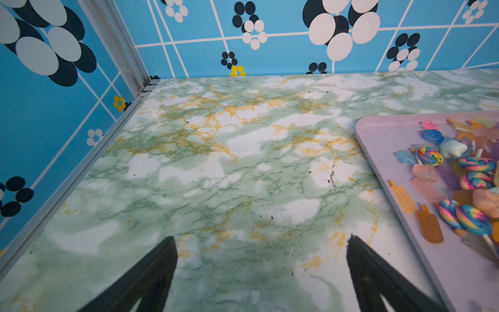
Pointing the fingers straight at the lilac tray at pixel <463, 273> calls for a shift of 0.174 m to the right and 0.070 m down.
The lilac tray at pixel <463, 273> lies ahead of the gripper tips, along the gripper axis, by 0.024 m.
